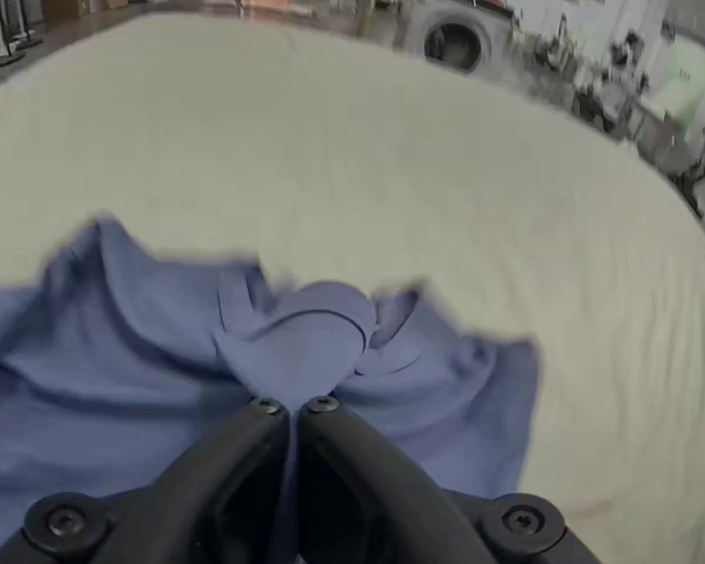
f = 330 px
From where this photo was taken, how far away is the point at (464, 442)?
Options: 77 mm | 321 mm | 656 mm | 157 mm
157 mm
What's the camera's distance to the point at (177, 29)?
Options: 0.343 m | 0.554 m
0.554 m
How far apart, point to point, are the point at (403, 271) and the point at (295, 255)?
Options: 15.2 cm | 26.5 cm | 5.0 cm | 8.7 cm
8.7 cm
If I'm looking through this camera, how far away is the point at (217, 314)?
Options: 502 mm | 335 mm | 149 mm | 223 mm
149 mm
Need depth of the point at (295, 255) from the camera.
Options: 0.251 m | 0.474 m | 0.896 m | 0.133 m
0.251 m
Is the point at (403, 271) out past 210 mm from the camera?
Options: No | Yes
Yes
